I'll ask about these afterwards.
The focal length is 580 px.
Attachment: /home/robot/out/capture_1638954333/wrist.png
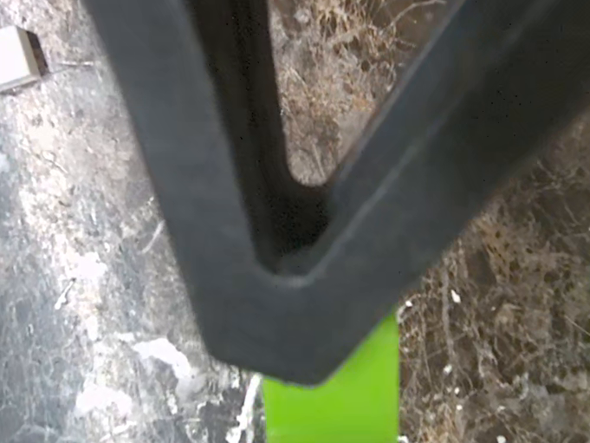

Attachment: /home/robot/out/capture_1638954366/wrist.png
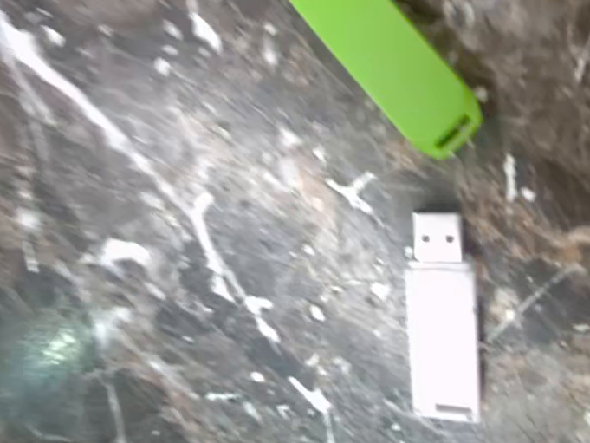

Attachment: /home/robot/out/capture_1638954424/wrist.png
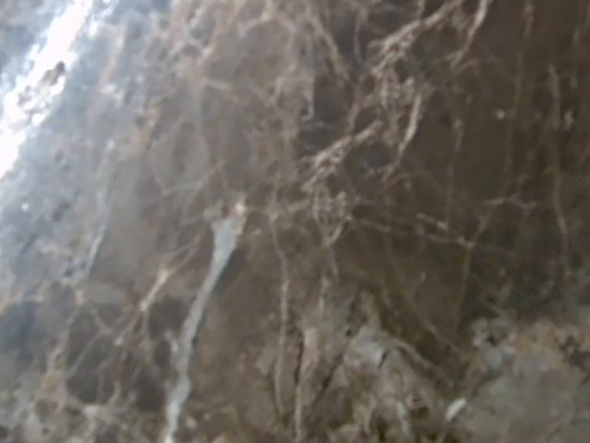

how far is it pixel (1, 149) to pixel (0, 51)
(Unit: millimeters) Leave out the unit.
13
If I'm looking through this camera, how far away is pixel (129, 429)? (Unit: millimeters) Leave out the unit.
100
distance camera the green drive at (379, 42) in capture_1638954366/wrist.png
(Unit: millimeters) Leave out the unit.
135
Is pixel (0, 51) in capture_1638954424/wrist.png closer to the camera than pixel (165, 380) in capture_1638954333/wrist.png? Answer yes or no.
Yes.
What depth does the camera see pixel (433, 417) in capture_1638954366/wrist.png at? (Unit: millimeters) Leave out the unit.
159
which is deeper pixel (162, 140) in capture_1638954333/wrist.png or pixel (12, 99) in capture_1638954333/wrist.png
pixel (12, 99) in capture_1638954333/wrist.png
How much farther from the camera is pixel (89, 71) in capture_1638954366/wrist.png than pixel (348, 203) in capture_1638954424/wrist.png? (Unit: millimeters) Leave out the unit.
87
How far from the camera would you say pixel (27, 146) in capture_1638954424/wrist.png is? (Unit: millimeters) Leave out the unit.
91
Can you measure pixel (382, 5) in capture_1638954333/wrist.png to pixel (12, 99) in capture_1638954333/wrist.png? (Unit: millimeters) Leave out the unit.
128
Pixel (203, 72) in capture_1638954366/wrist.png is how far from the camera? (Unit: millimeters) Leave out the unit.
165
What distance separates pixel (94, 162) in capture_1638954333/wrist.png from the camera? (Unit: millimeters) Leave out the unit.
202
